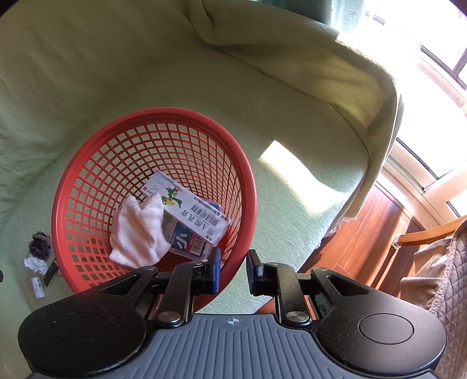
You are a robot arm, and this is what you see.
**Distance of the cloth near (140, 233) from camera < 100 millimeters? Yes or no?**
No

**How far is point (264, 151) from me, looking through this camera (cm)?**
~37.6 centimeters

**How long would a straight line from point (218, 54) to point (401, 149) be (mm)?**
~808 millimeters

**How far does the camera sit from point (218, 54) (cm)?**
~47.1 centimeters

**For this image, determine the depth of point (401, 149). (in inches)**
~27.7 inches

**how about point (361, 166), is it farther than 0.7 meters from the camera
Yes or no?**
No

